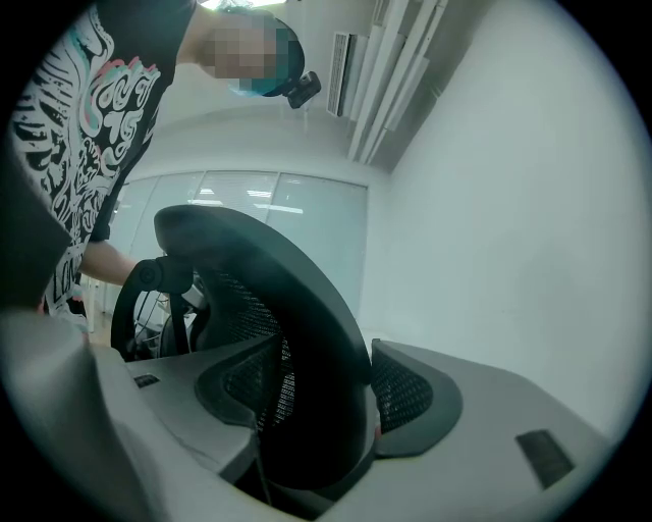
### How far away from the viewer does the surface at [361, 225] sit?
1.58 m

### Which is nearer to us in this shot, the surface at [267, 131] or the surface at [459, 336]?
the surface at [459, 336]

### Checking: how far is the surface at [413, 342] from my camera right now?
0.90 m

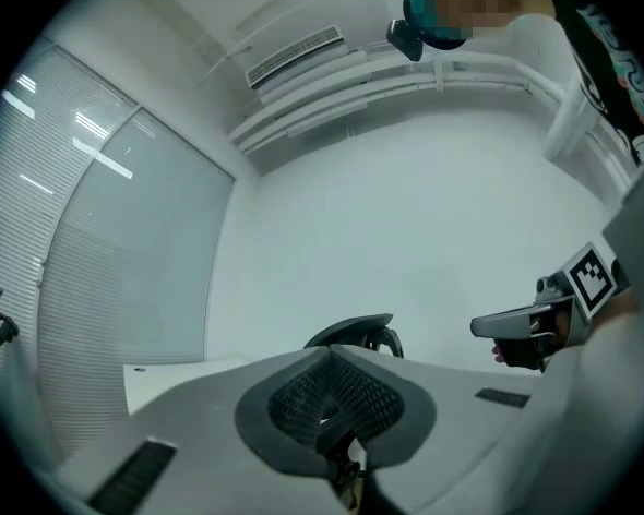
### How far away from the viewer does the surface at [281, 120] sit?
1.15 m

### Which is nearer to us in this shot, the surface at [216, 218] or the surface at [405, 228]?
the surface at [405, 228]

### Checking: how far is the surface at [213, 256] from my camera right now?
1.17 m

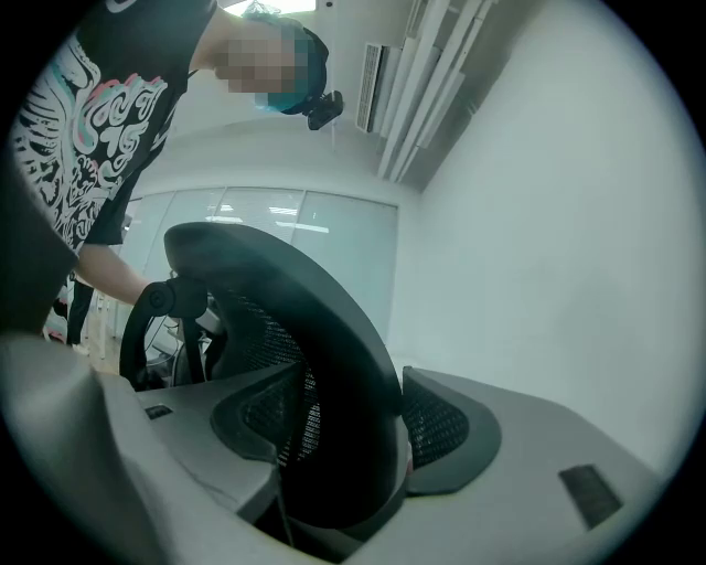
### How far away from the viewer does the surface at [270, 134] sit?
1.72 m

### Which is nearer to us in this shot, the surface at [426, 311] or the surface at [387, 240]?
the surface at [426, 311]

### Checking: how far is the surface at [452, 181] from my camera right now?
1.11 m

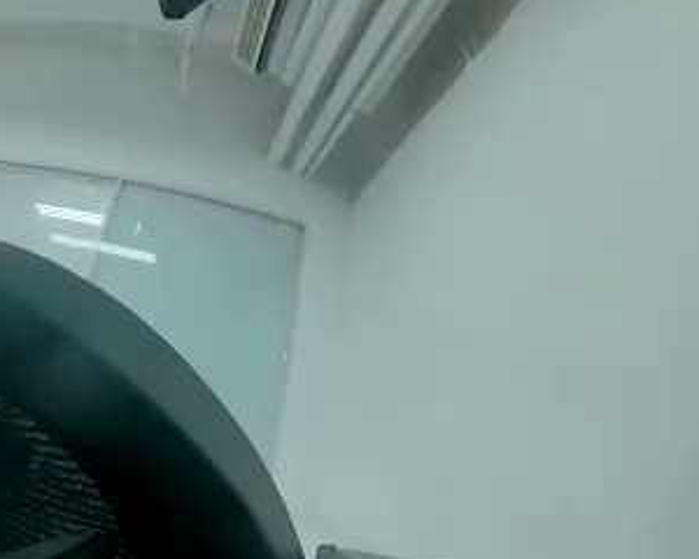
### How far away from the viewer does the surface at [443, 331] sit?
1.21 m

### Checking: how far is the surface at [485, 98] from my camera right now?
1.30 m

